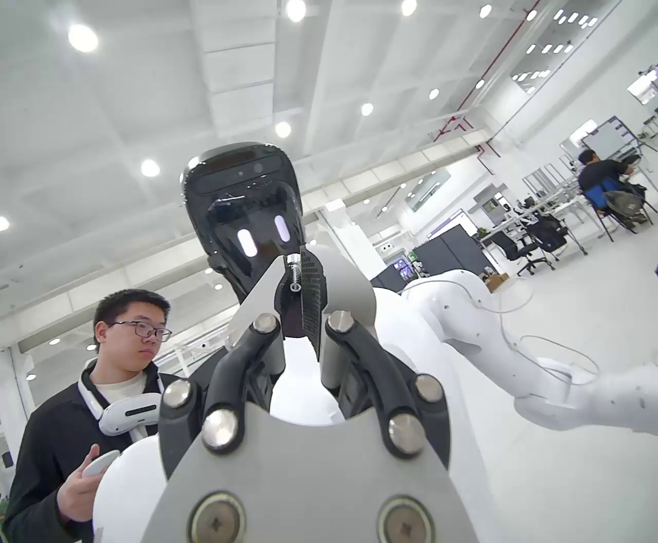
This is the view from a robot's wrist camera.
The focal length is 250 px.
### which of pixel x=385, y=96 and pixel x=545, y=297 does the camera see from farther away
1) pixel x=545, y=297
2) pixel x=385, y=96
2

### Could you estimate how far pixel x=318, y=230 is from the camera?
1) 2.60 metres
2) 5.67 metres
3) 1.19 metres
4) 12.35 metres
2

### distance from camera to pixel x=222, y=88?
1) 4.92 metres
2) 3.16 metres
2

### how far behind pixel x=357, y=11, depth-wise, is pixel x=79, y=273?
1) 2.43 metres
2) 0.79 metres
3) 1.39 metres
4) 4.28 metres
3

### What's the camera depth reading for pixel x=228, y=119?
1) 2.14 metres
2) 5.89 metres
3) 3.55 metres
3

